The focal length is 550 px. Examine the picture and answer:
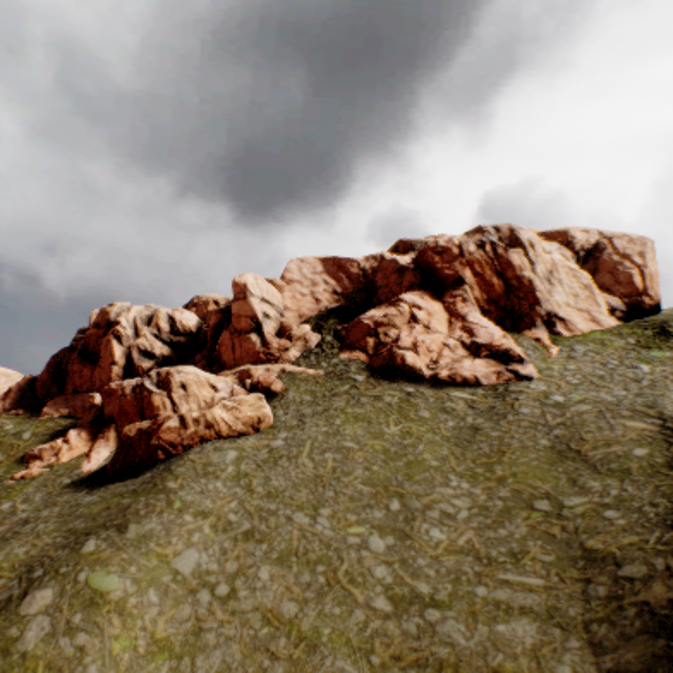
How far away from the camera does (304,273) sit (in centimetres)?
5818

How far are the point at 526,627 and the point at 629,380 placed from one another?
88.9 ft

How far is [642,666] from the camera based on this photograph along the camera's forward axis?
17367 millimetres

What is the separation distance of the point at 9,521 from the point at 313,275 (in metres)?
37.2

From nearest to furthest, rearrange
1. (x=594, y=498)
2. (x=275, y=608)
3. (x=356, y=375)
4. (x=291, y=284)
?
(x=275, y=608) < (x=594, y=498) < (x=356, y=375) < (x=291, y=284)

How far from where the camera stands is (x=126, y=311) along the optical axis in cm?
5609

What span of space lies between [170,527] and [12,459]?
80.9ft

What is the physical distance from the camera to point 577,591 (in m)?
22.0

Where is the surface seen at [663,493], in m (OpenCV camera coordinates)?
(14.49, 7.18, 26.38)

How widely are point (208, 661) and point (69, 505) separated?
15409mm

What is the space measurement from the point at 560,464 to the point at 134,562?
2317 centimetres

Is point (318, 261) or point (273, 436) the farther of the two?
point (318, 261)

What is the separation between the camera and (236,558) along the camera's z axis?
2435 centimetres

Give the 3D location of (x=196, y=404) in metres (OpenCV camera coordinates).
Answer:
(-11.35, 5.51, 42.79)

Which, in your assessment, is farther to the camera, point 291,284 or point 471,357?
point 291,284

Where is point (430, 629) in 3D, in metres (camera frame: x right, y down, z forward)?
(3.47, 11.19, 20.85)

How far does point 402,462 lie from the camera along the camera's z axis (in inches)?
1290

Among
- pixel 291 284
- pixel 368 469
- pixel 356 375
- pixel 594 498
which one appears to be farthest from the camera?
pixel 291 284

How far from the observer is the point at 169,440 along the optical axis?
3306 centimetres

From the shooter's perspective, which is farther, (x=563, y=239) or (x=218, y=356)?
(x=563, y=239)

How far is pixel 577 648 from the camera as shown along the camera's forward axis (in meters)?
19.3

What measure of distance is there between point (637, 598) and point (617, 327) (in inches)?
1476

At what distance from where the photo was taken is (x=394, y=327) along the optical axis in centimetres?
4814
